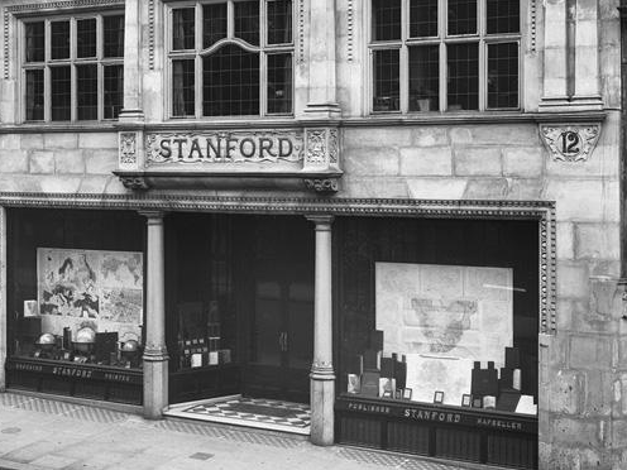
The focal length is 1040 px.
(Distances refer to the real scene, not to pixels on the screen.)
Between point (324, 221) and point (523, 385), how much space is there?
3.93m

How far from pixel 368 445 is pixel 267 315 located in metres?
3.74

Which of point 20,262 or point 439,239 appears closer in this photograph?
point 439,239

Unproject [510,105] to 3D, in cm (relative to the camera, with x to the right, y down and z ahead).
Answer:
(290, -191, 1539)

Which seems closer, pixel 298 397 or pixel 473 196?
pixel 473 196

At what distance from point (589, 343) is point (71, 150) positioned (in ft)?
31.9

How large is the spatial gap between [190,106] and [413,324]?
535 centimetres

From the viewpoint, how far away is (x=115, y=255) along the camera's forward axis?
19238 millimetres

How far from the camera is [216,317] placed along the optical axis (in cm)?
1923

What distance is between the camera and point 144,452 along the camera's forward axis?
16.0 metres

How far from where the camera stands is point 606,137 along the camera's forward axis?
14.3 metres

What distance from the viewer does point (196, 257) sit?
19076 millimetres

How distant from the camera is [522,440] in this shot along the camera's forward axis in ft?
50.3

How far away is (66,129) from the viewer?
18753mm

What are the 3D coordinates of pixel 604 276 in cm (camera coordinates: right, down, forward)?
(398, 56, 1442)

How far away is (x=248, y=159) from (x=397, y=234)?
271 cm

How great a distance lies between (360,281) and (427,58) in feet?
12.1

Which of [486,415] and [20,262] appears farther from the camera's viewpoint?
[20,262]

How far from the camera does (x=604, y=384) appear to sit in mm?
14493

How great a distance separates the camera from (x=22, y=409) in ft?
60.7

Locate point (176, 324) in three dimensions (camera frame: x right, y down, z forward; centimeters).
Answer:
(-246, 159, 1863)
